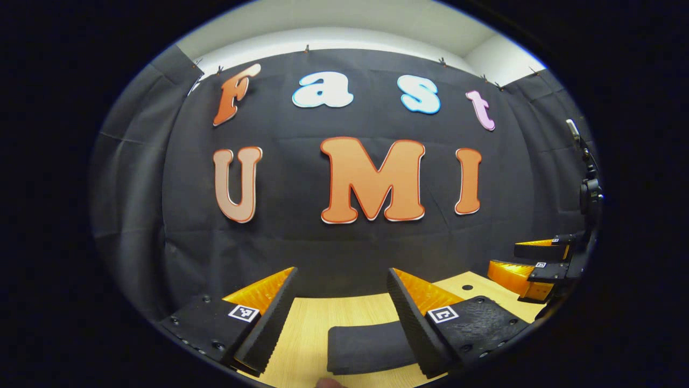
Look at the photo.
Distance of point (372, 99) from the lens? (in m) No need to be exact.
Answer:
0.37m
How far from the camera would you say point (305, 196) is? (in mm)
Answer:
402mm
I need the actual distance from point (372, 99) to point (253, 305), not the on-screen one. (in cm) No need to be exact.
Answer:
49cm
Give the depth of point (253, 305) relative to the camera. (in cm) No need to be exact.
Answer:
7cm
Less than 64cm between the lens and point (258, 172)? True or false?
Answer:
true
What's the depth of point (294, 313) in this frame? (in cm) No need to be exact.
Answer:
43cm
